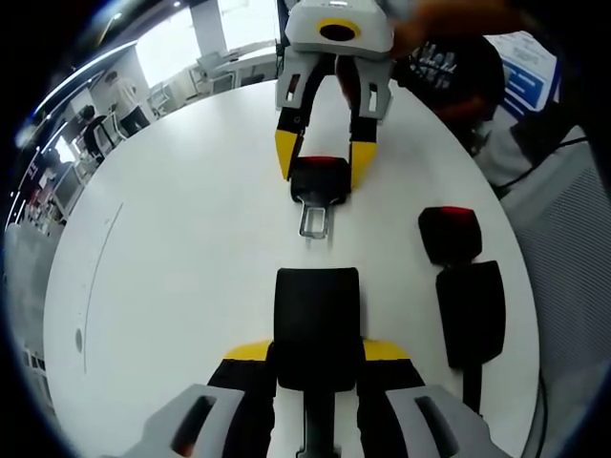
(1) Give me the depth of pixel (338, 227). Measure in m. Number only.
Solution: 0.168
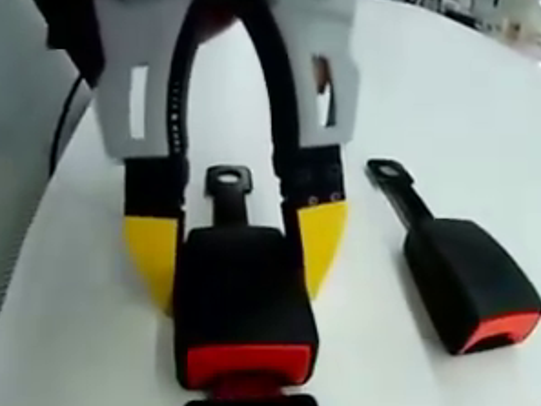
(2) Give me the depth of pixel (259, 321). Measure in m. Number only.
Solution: 0.128
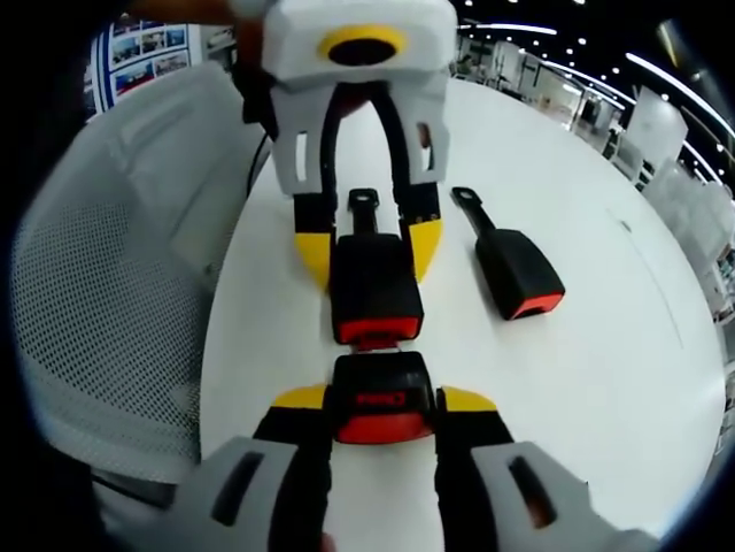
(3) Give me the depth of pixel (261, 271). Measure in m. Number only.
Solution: 0.172
